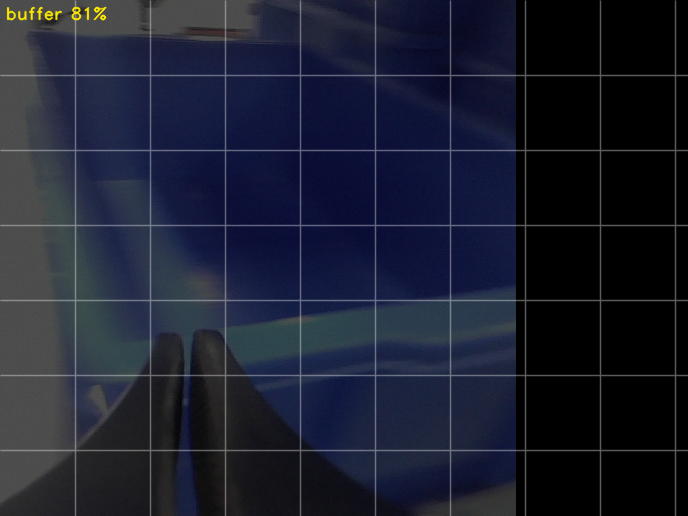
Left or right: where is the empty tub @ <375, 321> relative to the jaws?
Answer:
right
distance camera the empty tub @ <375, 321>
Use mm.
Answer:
190 mm
